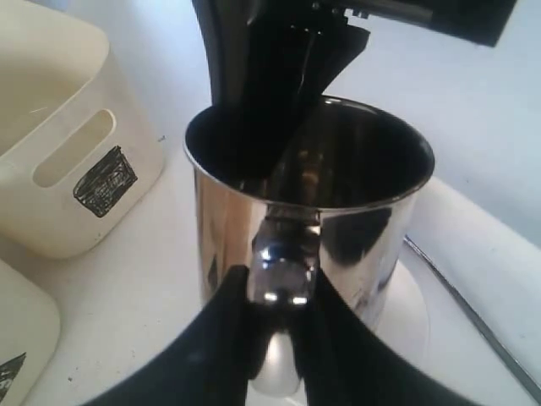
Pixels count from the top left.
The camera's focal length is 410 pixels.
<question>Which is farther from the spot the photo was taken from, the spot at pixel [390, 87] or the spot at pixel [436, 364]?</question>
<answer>The farther one is the spot at pixel [390, 87].</answer>
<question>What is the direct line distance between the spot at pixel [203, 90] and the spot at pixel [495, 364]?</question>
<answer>Straight line: 391 millimeters.</answer>
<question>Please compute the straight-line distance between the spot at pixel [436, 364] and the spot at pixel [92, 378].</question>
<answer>About 259 millimeters.</answer>
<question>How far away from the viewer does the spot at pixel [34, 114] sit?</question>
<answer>Approximately 507 millimeters.</answer>
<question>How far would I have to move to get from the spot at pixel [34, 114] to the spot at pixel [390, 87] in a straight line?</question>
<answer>That's roughly 419 millimeters.</answer>
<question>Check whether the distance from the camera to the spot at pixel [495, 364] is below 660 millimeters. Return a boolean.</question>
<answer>True</answer>
